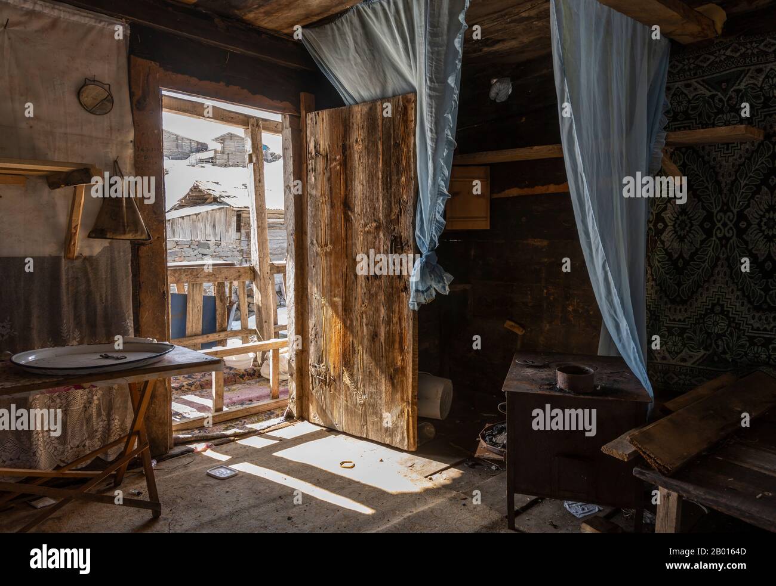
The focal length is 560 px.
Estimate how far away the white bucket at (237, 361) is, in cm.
636.3
